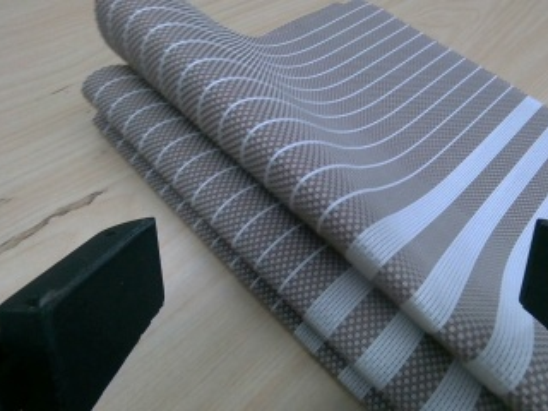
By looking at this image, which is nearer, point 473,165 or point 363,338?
point 363,338

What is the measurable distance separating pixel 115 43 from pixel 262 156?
4.01 inches

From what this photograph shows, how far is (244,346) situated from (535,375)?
0.328ft

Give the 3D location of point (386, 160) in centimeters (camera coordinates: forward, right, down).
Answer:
(20.0, 6.2, -2.5)

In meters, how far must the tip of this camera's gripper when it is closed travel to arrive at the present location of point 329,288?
0.027

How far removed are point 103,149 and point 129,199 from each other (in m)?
0.037

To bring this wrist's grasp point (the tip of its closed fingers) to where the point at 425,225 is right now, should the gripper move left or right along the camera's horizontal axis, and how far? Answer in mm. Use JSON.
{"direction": "right", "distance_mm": 52}

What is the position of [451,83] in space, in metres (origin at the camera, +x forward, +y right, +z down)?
(0.243, 0.121, -0.084)

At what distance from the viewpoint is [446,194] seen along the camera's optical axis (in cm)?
18.7

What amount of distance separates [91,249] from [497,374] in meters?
0.109

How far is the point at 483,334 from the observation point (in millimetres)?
102

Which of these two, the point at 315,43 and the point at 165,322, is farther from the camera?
the point at 315,43

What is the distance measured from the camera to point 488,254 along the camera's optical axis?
0.165 metres

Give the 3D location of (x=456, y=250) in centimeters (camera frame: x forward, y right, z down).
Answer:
(16.0, 8.2, 2.1)

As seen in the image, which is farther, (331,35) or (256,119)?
(331,35)

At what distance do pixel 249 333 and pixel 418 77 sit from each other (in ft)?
0.654

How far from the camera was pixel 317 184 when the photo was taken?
0.406ft

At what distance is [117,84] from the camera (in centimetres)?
18.0

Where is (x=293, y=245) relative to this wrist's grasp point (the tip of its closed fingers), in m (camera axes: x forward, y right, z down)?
(0.026, -0.013, 0.007)

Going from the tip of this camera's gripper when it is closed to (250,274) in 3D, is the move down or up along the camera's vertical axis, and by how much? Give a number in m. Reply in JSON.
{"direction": "down", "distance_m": 0.021}

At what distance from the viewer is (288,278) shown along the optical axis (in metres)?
0.134

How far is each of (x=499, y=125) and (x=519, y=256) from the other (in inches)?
3.73

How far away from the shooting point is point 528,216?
183 millimetres

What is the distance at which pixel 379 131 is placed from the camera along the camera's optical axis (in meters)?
0.214

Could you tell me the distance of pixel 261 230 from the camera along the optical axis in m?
0.141

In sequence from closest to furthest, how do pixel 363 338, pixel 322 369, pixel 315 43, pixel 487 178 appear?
pixel 363 338 < pixel 322 369 < pixel 487 178 < pixel 315 43

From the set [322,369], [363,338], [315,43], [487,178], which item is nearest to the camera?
[363,338]
